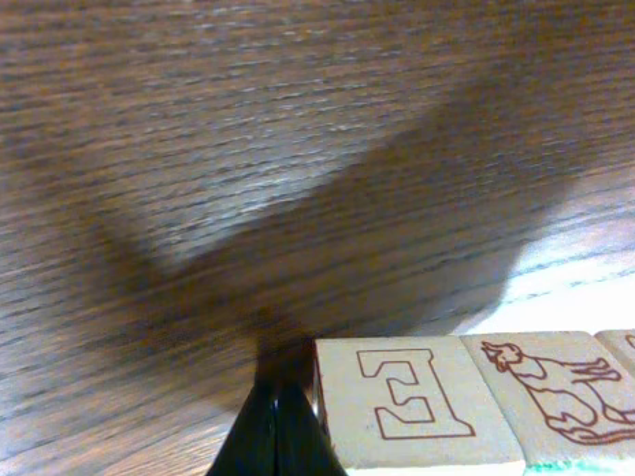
The z-distance from the camera to the pale beige block at [418, 428] is 0.076 m.
In the photo, the pale beige block at [418, 428] is found to the right of the gripper.
